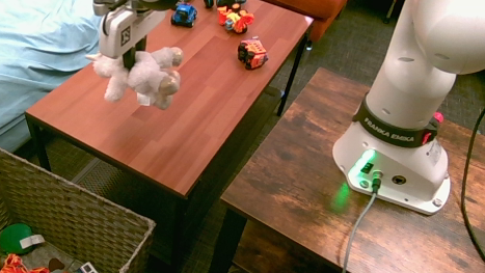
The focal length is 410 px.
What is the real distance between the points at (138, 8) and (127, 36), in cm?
5.4
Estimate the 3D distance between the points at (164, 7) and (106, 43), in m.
0.156
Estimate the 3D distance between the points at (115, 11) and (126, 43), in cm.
6.2
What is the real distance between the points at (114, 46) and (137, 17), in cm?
7.8
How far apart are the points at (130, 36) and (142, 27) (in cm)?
4.5
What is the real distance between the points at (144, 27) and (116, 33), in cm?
10.0
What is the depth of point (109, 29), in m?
0.709
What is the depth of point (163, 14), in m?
0.848
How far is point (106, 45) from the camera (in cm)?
72.8
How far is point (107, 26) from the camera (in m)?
0.701
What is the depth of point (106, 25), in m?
0.698
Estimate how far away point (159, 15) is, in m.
0.832
